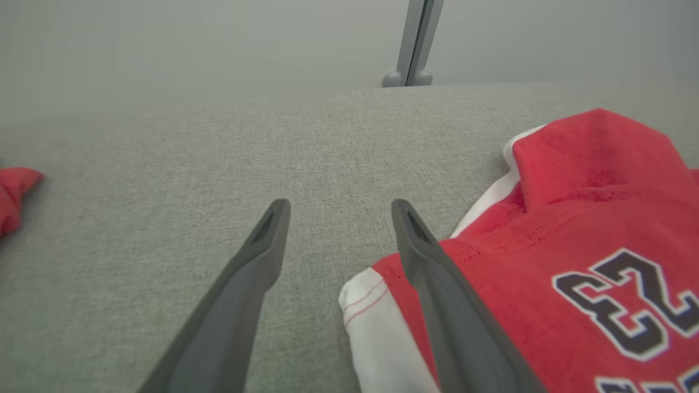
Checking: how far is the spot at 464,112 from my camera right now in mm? About 246 millimeters
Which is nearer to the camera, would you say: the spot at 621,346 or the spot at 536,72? The spot at 621,346
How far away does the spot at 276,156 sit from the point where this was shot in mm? About 193 millimeters
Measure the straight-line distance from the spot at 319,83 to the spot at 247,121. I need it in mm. About 345 millimeters
